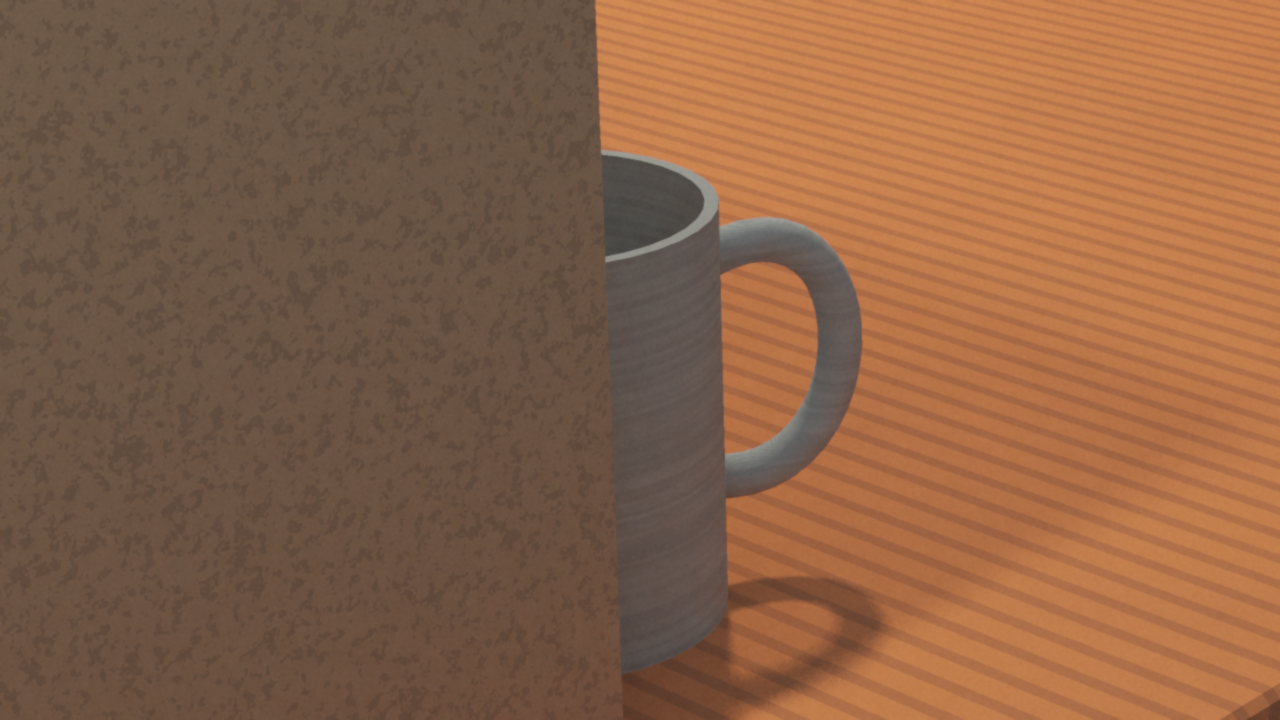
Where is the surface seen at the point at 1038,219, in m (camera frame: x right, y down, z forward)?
(0.117, -0.041, 0.913)

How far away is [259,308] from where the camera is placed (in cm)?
52.5

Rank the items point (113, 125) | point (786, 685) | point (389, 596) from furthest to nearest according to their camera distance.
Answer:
point (786, 685) > point (389, 596) > point (113, 125)

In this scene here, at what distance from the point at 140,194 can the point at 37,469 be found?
4.8 cm

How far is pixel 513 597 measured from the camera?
58.1 cm

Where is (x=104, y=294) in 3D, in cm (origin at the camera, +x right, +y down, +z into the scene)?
(-8.7, -1.1, 50.5)

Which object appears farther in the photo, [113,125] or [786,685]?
[786,685]

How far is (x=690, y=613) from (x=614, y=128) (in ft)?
1.198

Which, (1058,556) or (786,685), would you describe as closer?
(786,685)

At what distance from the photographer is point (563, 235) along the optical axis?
564mm

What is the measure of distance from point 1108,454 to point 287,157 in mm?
297

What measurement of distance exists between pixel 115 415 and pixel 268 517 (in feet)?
0.127

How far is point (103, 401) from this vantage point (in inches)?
20.10

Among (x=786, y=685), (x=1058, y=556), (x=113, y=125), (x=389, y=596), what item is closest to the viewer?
(x=113, y=125)

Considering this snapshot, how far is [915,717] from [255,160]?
201 mm

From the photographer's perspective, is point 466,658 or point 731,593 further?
point 731,593

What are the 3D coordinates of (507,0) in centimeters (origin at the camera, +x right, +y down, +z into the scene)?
(-2.3, -6.3, 54.1)

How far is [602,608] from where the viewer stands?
1.955 ft

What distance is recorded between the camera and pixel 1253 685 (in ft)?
2.114

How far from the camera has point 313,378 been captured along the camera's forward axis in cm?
53.7

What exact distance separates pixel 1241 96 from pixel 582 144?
1.650 ft

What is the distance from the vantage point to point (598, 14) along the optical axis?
113.2 cm

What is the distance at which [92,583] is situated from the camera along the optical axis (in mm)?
519
